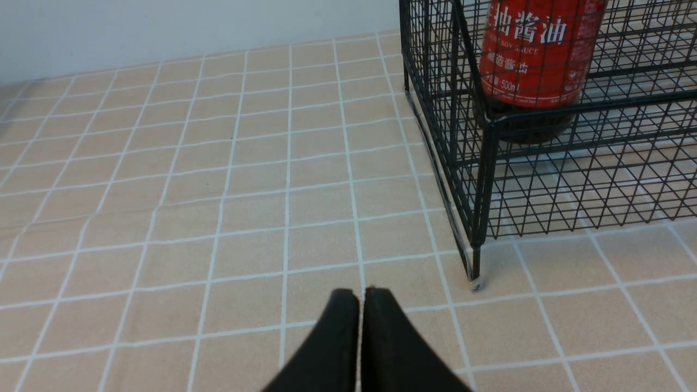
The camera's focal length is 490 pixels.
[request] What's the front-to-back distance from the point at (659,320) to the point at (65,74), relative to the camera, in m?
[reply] 0.306
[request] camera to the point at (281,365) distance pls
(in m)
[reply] 0.268
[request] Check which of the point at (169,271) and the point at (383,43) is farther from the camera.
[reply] point at (383,43)
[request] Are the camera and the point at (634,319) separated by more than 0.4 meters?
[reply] No
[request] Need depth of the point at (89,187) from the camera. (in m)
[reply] 0.404
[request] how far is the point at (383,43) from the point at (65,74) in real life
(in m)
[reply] 0.368
